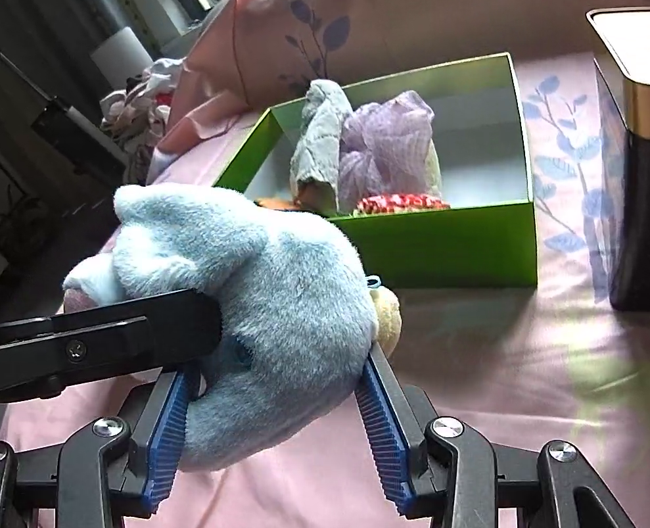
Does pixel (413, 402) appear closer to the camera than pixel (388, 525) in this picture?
yes
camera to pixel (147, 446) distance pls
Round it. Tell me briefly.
Pixel (147, 446) is at a depth of 7 cm.
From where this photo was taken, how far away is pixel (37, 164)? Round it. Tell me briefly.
Measured from the camera, pixel (37, 164) is 188 cm away.
